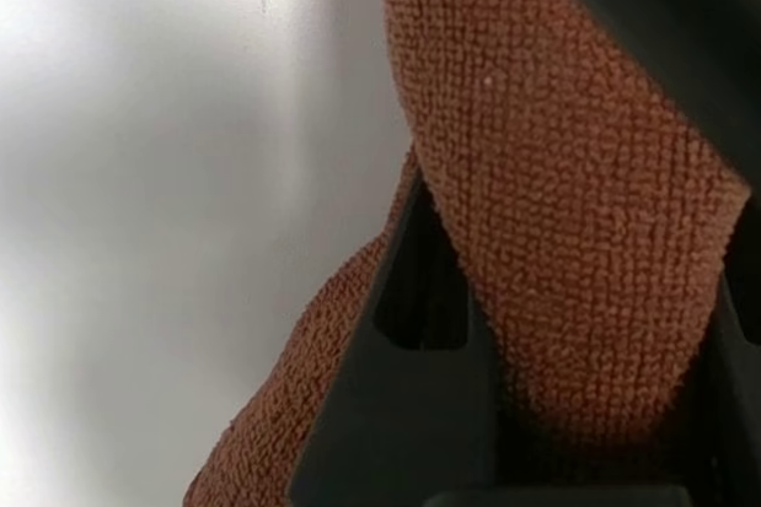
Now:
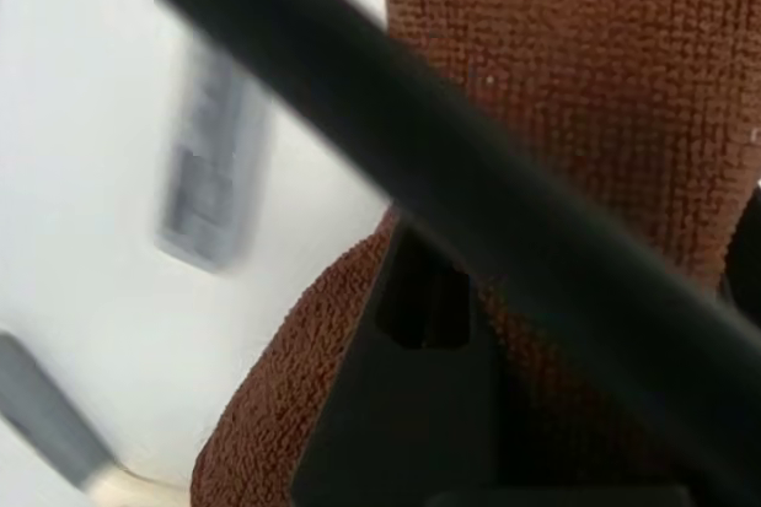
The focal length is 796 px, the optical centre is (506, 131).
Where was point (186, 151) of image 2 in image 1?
out of view
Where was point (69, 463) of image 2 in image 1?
out of view
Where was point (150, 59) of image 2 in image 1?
out of view
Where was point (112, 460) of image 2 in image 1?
out of view
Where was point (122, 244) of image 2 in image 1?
out of view
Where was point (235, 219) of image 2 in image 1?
out of view
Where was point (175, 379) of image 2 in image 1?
out of view
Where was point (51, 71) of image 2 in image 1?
out of view
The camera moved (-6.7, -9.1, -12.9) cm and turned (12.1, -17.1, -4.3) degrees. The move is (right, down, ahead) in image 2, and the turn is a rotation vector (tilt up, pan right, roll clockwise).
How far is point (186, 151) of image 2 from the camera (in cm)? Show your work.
Same point in image 1: out of view, so can't triangulate
Depth ≈ 30.9 cm
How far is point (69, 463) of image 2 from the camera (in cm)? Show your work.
Same point in image 1: out of view, so can't triangulate
Depth ≈ 34.6 cm
